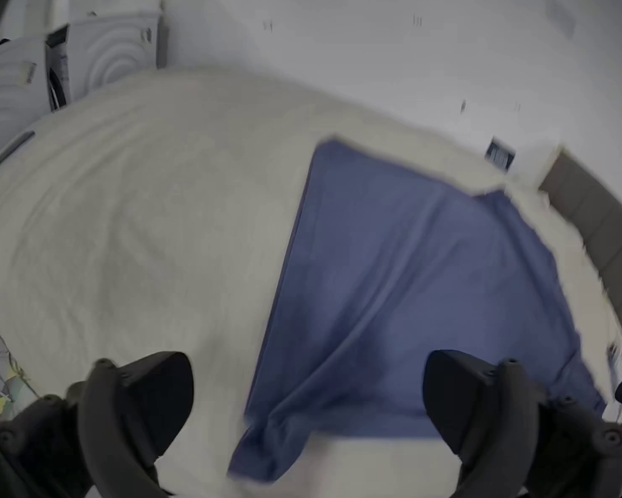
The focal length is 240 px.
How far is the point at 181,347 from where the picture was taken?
15.9 cm.
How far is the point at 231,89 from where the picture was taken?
61.2 cm.
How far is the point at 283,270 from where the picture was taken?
23.0 cm.
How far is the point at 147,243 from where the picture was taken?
20.7 cm.
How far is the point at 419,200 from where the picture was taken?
38.7 cm.
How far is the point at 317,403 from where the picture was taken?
16.0 cm.
